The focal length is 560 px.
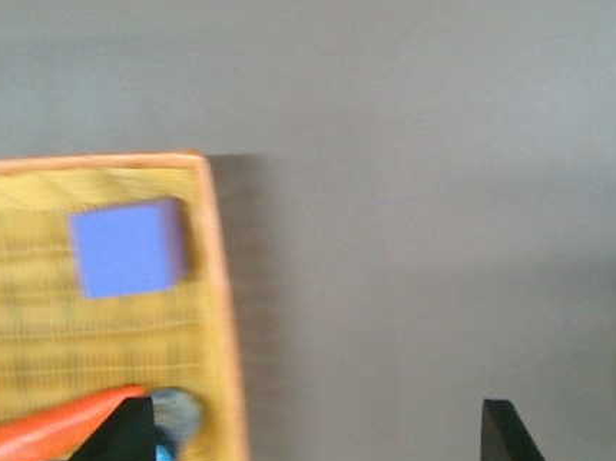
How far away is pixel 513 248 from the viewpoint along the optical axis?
45.5 centimetres

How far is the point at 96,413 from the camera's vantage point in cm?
45.1

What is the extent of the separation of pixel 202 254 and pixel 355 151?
0.480ft

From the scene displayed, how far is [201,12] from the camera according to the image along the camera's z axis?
17.32 inches

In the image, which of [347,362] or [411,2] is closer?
[411,2]

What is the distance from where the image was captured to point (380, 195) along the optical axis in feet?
1.487

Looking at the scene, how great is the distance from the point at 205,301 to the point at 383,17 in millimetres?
262

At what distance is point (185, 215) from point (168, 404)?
149mm

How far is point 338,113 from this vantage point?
44.6 centimetres

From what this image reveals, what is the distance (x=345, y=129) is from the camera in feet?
1.468

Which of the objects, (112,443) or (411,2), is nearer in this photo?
(112,443)

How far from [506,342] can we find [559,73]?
0.230 m

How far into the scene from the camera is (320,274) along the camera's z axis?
1.518 ft

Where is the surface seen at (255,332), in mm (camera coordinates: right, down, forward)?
(-43, 85, 470)

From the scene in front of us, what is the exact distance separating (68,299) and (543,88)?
0.425 metres

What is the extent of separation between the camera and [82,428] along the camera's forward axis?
1.478 ft

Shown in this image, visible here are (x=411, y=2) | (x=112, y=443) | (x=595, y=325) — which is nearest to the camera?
(x=112, y=443)

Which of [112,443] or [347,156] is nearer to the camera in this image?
[112,443]

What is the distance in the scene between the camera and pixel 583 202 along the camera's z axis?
44.9 centimetres

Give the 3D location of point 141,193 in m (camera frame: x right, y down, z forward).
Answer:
(-0.128, -0.028, 0.439)

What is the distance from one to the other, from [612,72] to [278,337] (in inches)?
13.89

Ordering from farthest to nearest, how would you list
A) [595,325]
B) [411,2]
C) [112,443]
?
[595,325]
[411,2]
[112,443]

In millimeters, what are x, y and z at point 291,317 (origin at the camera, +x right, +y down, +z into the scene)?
(-13, 72, 467)
